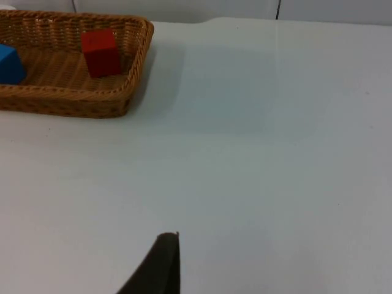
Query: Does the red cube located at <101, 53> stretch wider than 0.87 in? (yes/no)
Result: Yes
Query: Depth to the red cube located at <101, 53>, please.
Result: 21.8 in
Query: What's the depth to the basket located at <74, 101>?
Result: 19.3 in
